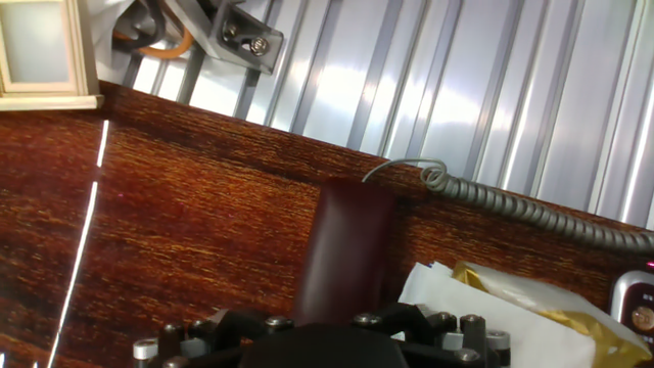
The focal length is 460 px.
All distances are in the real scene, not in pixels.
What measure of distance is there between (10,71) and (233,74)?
0.137 metres

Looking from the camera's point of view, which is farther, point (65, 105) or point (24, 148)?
point (24, 148)

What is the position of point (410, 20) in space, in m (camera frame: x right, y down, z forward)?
(0.054, -0.108, 0.314)

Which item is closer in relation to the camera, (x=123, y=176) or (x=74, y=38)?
(x=74, y=38)

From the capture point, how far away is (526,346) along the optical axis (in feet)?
0.667

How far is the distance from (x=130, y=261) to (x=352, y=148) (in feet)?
0.526

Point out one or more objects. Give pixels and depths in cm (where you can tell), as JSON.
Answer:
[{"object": "cord", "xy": [512, 204]}, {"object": "handset", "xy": [345, 250], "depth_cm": 27.1}, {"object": "packet", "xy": [521, 301], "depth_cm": 21.4}]

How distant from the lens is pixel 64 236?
0.983 ft

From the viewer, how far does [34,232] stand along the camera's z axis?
0.985ft

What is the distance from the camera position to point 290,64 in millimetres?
312

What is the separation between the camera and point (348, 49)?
12.32 inches

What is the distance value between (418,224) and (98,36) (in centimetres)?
23.9

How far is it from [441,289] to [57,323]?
0.240 metres

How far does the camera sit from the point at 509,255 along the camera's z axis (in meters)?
0.294

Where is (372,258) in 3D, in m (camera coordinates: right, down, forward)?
(0.025, 0.046, 0.271)

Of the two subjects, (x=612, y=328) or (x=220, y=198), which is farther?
(x=220, y=198)

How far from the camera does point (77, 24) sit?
278 mm

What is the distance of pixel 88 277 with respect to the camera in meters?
0.297
